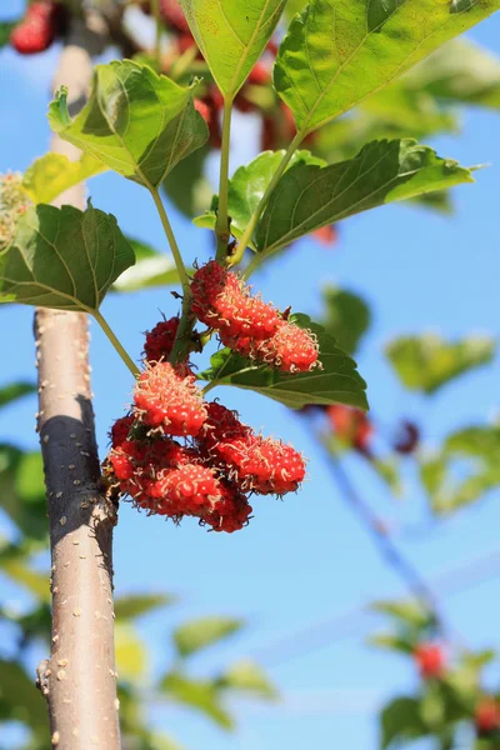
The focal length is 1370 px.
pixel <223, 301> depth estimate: 0.251 meters
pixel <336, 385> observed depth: 0.289 meters
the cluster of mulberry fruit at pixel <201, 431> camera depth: 0.259 meters
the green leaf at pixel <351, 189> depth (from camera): 0.280 meters
